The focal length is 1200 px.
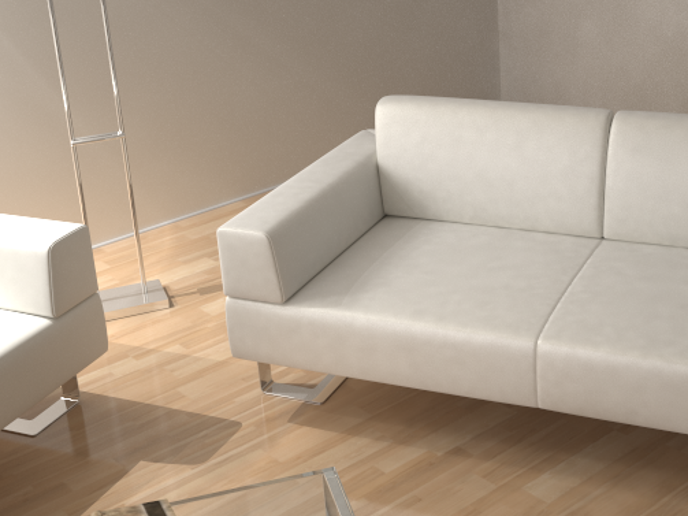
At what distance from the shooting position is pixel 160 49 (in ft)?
15.1

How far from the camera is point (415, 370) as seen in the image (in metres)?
3.07

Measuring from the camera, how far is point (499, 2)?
561 centimetres

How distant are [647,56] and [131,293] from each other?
94.3 inches

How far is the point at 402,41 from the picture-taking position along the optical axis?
210 inches

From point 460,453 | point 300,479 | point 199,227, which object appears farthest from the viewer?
point 199,227

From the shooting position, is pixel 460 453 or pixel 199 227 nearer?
pixel 460 453

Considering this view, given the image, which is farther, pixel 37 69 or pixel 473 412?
pixel 37 69

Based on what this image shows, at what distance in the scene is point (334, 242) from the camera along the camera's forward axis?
134 inches

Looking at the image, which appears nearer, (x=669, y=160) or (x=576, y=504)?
(x=576, y=504)

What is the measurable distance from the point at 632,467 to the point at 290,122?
2507 millimetres

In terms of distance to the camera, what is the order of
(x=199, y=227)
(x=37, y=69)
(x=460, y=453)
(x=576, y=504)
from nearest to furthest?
(x=576, y=504), (x=460, y=453), (x=37, y=69), (x=199, y=227)

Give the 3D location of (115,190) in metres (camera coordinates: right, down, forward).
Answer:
(-0.86, -0.26, 4.64)

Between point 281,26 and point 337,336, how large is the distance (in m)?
2.11

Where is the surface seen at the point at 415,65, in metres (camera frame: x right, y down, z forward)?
(0.32, -0.88, 5.41)

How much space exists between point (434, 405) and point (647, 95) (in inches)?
90.1

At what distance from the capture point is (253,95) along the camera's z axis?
4.91m

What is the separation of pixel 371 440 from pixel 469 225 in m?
0.71

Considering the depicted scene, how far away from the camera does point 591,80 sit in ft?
17.4

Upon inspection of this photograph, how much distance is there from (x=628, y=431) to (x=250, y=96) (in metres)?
2.35

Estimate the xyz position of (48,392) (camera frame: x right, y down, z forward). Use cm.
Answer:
(-76, 34, 324)

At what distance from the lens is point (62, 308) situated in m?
3.24

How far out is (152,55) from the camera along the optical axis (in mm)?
4575
